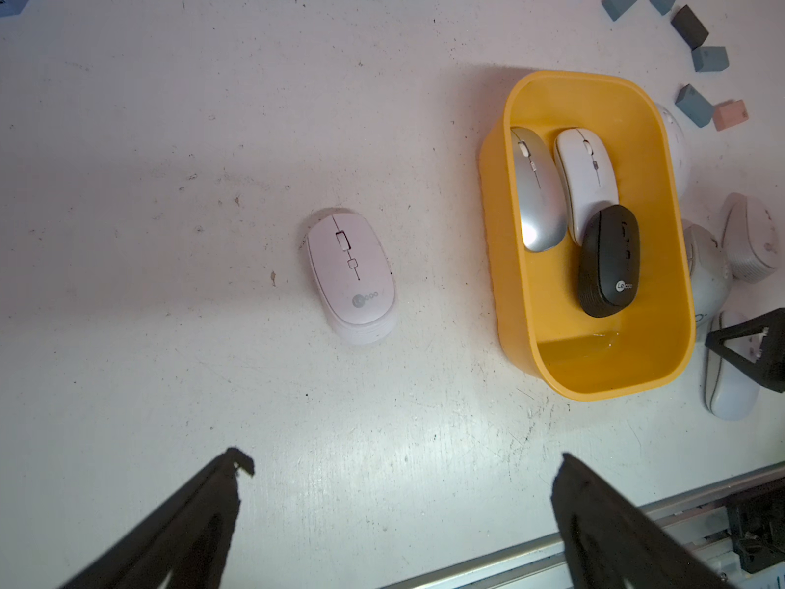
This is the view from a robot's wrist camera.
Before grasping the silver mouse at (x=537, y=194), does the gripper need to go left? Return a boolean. false
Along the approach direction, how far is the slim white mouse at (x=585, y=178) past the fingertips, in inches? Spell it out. ten inches
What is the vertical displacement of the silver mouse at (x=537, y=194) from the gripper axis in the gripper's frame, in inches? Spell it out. up one inch
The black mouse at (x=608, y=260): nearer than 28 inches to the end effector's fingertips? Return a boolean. true
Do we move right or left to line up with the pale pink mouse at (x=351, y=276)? left
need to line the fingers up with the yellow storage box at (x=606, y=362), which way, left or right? right
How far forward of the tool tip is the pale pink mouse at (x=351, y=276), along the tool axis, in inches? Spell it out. six inches
